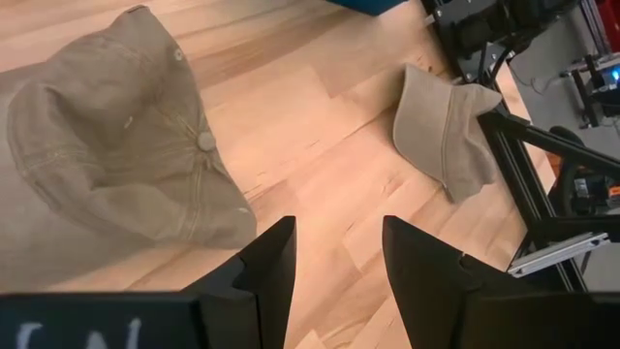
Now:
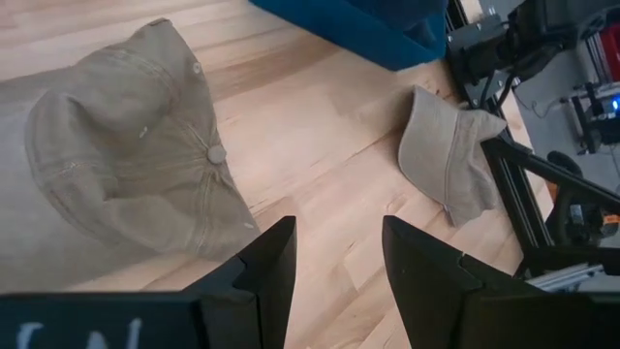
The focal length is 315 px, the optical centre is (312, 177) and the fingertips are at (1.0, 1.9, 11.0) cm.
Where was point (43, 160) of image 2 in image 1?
[26, 151]
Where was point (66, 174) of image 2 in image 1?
[50, 165]
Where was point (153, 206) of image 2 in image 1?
[143, 194]
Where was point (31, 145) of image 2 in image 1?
[13, 137]
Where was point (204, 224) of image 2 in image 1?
[197, 211]
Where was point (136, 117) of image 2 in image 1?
[119, 106]
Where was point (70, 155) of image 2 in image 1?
[53, 146]
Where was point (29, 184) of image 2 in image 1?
[13, 175]
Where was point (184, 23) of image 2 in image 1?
[164, 11]
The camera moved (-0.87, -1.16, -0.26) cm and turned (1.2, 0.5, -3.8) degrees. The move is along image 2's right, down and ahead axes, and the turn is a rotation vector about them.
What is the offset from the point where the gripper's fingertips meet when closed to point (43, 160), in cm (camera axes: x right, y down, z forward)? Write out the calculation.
Same point in image 1: (26, 151)
Lens distortion: small
Corrected for the turn = (26, 151) rotated by (-1.2, -0.5, 3.8) degrees = (24, 138)
Parallax in y = 138 - 160 = -22 px
Pixels from centre = 138 - 177 = -39 px
Depth = (focal length × move down - pixels from centre × move ahead) / parallax = (315 × (-1.16) - (-39) × (-0.26)) / (-22) = (-365.4 - 10.14) / (-22) = -375.54 / (-22) = 17.1 cm
Right of the camera ≈ -14.9 cm
Down from the camera ≈ -0.9 cm
Offset = (right, down, depth) - fingertips = (-14.9, -0.9, 17.1) - (1.0, 1.9, 11.0) = (-15.9, -2.8, 6.1) cm
Between the fingers? no
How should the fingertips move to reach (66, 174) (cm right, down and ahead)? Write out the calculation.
Same point in image 1: (50, 165)
Lens distortion: small
Corrected for the turn = (50, 165) rotated by (-1.2, -0.5, 3.8) degrees = (47, 154)
Parallax in y = 154 - 174 = -20 px
Pixels from centre = 154 - 177 = -23 px
Depth = (focal length × move down - pixels from centre × move ahead) / parallax = (315 × (-1.16) - (-23) × (-0.26)) / (-20) = (-365.4 - 5.98) / (-20) = -371.38 / (-20) = 18.6 cm
Right of the camera ≈ -14.8 cm
Down from the camera ≈ -0.2 cm
Offset = (right, down, depth) - fingertips = (-14.8, -0.2, 18.6) - (1.0, 1.9, 11.0) = (-15.8, -2.1, 7.6) cm
Between the fingers? no
